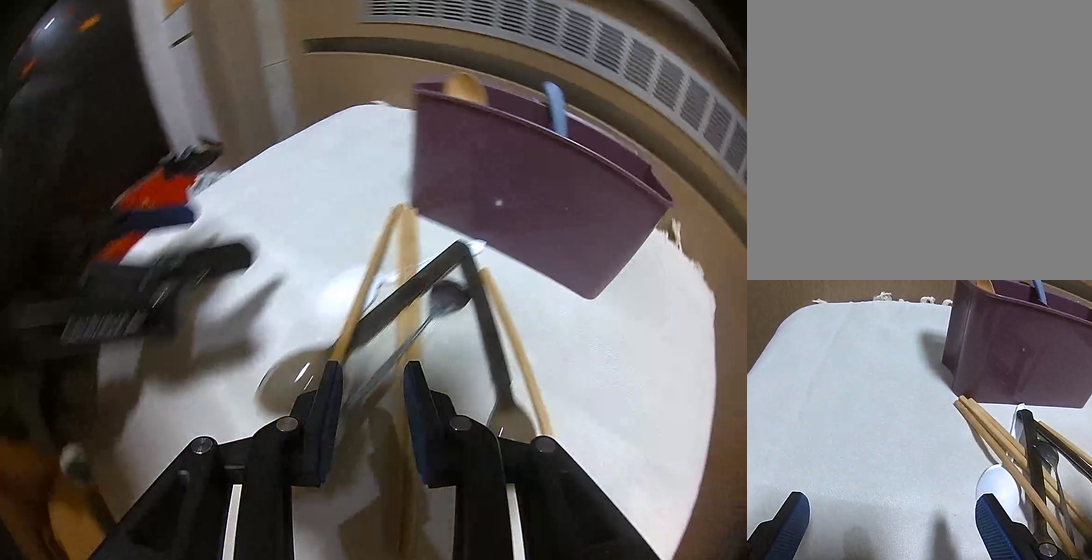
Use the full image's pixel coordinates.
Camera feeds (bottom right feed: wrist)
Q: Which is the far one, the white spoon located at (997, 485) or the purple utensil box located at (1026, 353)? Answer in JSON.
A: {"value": "purple utensil box"}
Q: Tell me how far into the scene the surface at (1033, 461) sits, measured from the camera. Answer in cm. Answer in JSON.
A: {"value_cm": 19.5}
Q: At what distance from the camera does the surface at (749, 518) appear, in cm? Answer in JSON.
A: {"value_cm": 13.2}
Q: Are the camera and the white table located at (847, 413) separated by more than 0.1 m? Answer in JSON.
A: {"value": true}
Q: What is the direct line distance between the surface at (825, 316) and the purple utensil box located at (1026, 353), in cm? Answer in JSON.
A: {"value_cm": 26.1}
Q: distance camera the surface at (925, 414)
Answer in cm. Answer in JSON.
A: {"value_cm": 22.2}
